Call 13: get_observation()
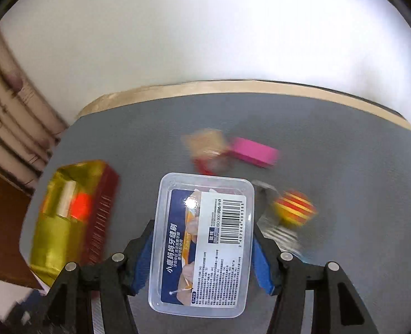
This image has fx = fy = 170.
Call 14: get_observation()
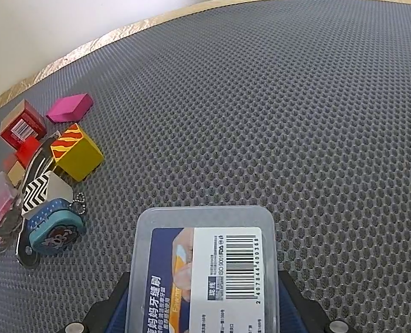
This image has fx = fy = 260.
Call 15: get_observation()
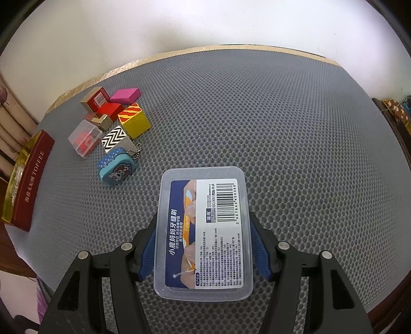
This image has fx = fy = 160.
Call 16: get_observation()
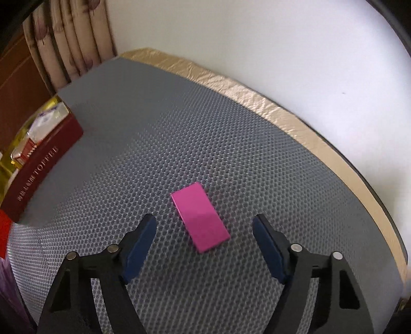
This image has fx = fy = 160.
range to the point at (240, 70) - 27.0 centimetres
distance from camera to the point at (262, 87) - 26.4 centimetres
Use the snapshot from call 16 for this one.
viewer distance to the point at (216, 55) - 27.6 centimetres
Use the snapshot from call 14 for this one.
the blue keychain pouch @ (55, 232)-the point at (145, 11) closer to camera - the blue keychain pouch @ (55, 232)
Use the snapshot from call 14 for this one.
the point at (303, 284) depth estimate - 12.0 centimetres
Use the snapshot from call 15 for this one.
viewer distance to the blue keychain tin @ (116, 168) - 17.4 centimetres
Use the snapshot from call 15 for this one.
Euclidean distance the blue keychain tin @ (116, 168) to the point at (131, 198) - 4.1 centimetres
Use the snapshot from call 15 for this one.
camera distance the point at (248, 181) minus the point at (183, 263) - 7.1 centimetres
